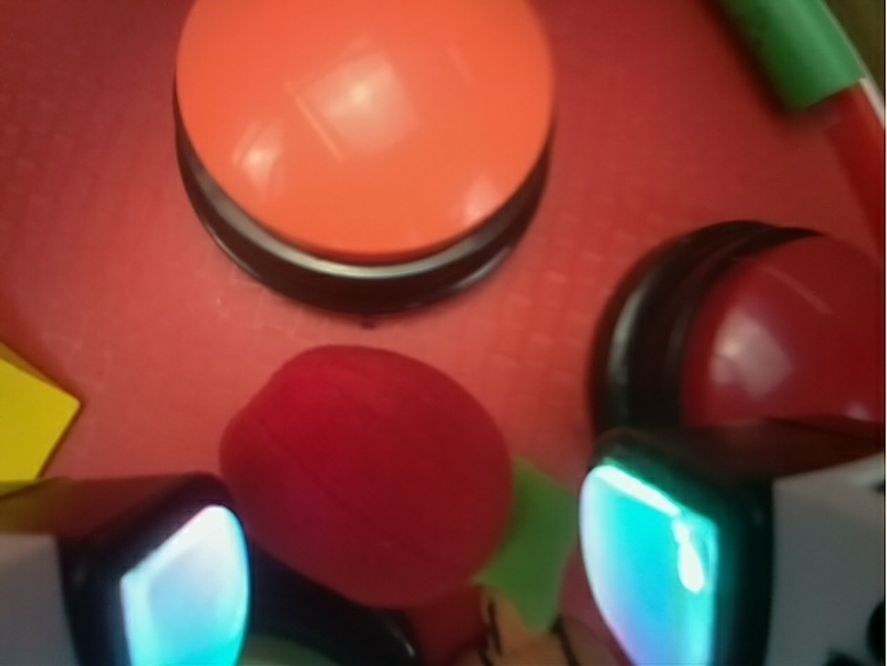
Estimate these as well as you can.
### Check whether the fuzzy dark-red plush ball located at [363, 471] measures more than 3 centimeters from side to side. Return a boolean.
True

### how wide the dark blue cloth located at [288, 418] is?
Not in view

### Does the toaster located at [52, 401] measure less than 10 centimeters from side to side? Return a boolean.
Toaster not visible

